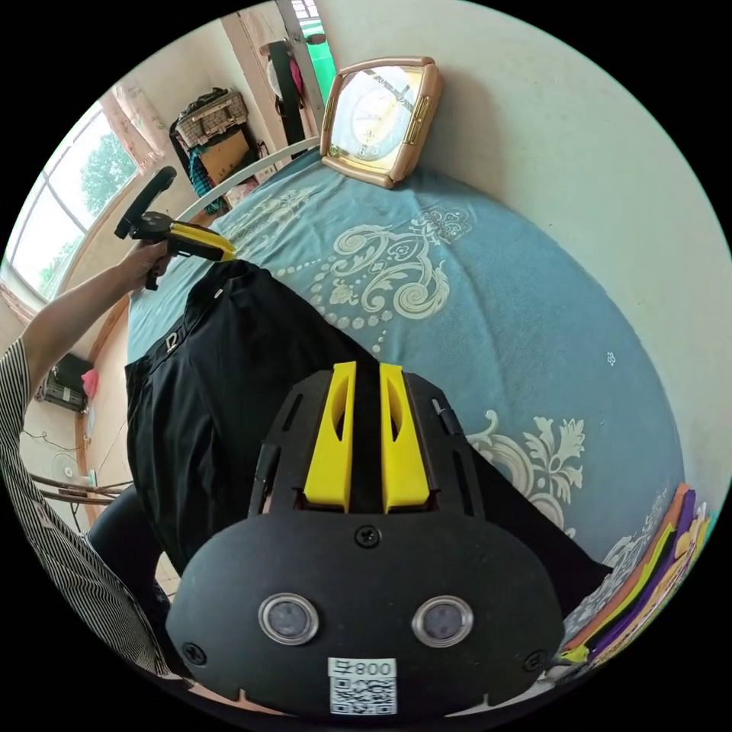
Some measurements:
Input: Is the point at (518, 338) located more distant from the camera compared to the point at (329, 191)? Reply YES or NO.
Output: NO
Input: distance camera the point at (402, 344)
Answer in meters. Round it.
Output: 0.26 metres
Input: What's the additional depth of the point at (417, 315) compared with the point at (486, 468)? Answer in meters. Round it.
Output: 0.07 metres
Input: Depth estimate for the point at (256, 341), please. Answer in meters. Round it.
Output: 0.28 metres
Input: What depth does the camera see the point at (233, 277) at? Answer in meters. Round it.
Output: 0.32 metres
